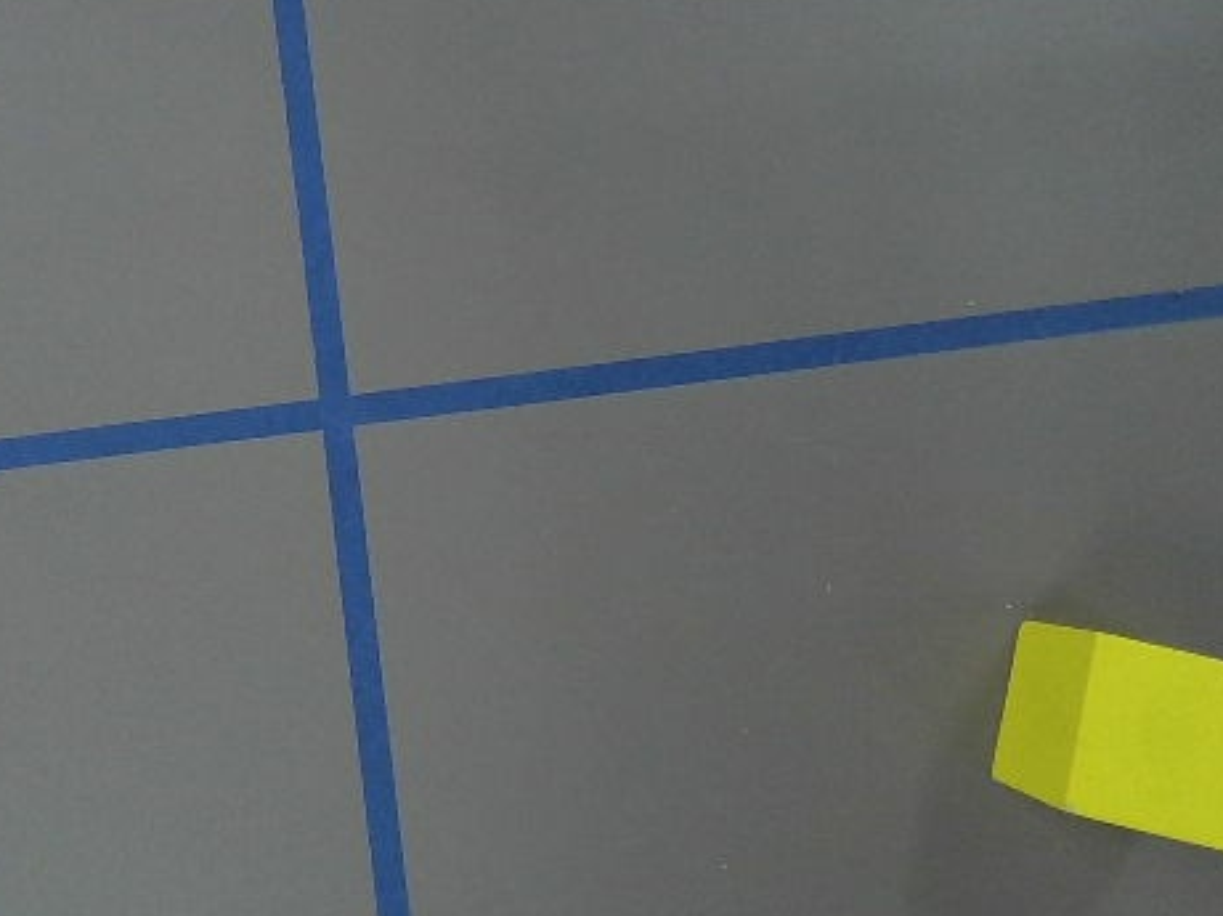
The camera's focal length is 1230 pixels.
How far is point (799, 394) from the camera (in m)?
0.39
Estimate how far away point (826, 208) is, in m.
0.39
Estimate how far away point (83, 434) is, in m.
0.40
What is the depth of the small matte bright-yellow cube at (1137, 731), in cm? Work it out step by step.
Physical size ≈ 4.8 cm
Endpoints: (1117, 823), (1157, 647)
Size in the image = √((1157 - 1117)² + (823 - 647)²) = 180 px
Distance = focal length × physical size / size in the image = 1230 × 4.8 / 180 = 32.8 cm
